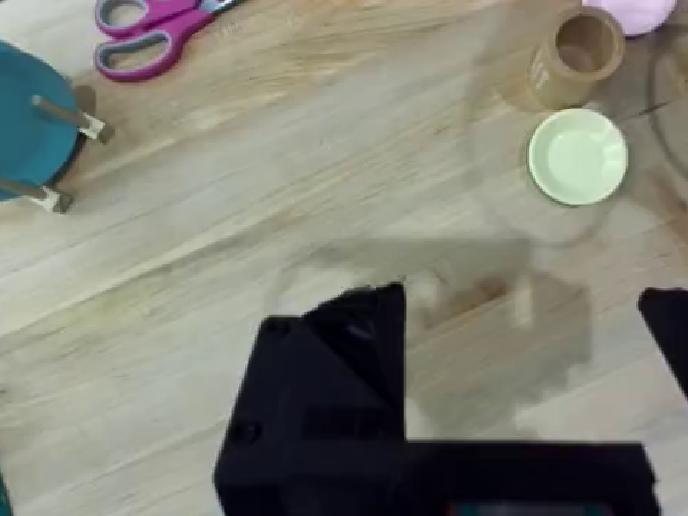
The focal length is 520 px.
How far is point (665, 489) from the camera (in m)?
0.413
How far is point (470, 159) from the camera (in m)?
0.433
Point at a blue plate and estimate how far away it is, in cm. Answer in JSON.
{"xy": [13, 144], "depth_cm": 38.6}
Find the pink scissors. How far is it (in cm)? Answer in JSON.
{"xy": [172, 20], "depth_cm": 43.4}
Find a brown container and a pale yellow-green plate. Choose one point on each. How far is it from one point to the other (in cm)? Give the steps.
Brown container: pixel (579, 50), depth ≈ 40.4 cm
Pale yellow-green plate: pixel (576, 148), depth ≈ 42.6 cm
Offset in the image plane ≈ 7.1 cm
Depth offset = 42.6 - 40.4 = 2.2 cm
Total distance = √(offset in the image plane² + depth offset²) = √(7.1² + 2.2²) = 7.4 cm
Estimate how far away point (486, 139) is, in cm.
43.4
